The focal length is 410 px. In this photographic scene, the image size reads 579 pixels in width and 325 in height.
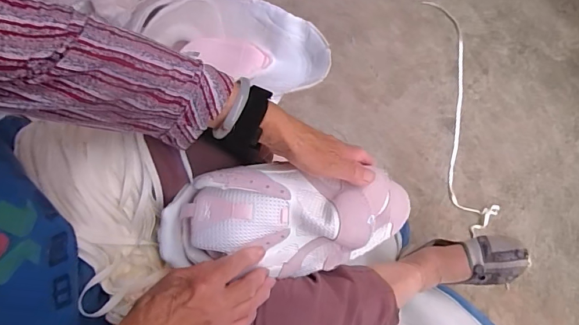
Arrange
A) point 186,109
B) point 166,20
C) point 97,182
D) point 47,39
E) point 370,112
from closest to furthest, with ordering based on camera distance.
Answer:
point 47,39
point 186,109
point 97,182
point 166,20
point 370,112

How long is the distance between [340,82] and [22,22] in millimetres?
745

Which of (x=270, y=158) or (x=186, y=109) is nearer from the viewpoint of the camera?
(x=186, y=109)

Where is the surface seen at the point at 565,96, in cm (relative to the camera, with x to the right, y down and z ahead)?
(66.9, -16.0, 99.4)

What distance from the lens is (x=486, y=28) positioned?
1.04 meters

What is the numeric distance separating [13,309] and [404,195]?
415mm

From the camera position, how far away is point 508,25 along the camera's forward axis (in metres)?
1.04

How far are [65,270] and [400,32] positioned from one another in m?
0.93

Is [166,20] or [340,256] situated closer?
[340,256]

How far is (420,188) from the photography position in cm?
88.6

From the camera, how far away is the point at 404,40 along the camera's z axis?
1.03 metres

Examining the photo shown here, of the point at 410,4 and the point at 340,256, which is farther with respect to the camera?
the point at 410,4

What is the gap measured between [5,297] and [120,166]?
18.2cm

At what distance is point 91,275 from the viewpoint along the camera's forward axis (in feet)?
1.48

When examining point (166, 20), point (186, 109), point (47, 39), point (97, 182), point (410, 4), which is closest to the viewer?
point (47, 39)

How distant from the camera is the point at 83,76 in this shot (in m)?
0.34

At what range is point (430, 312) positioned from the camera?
0.79 m

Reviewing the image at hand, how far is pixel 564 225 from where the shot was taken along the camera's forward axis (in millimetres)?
882

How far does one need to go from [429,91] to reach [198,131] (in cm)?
72.4

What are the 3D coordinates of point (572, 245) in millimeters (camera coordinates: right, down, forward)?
(599, 175, 868)

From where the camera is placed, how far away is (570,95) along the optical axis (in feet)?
3.26

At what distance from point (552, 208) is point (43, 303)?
3.127 feet

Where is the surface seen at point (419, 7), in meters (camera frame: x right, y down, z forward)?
(0.337, -0.403, 1.064)
